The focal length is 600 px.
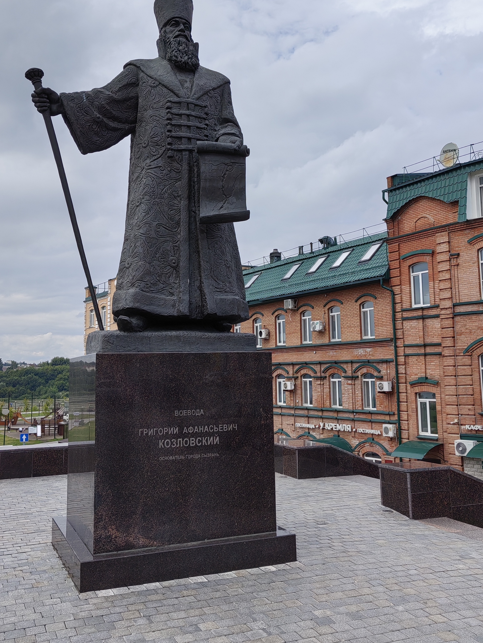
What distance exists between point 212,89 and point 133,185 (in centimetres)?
132

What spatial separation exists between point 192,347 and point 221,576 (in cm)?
198

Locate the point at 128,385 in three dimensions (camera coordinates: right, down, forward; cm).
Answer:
(-96, 54, 520)

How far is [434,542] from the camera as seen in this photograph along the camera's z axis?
22.1 feet

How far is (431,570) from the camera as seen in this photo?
5585mm

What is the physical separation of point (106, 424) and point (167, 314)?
1.19m

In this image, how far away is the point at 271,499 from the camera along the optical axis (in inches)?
223

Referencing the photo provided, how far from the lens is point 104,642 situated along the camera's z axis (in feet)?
13.1

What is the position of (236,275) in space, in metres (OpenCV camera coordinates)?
(-0.05, -0.48, 6.24)

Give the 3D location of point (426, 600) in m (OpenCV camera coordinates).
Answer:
(1.43, 2.15, 4.77)

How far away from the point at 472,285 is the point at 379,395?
5765 millimetres

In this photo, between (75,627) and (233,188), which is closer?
(75,627)

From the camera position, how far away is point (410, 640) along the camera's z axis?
4028mm

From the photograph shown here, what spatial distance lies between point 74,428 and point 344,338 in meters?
19.8

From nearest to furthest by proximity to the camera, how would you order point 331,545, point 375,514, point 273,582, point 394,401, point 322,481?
1. point 273,582
2. point 331,545
3. point 375,514
4. point 322,481
5. point 394,401

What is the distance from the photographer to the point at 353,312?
24.3 m

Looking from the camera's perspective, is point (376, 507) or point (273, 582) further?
point (376, 507)

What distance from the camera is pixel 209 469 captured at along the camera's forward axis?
5.44 metres

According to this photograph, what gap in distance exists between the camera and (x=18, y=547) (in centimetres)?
645

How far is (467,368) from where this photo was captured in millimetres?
19824

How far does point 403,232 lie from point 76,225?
1760 cm

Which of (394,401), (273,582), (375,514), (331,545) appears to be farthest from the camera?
(394,401)

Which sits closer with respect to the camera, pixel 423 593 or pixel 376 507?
pixel 423 593
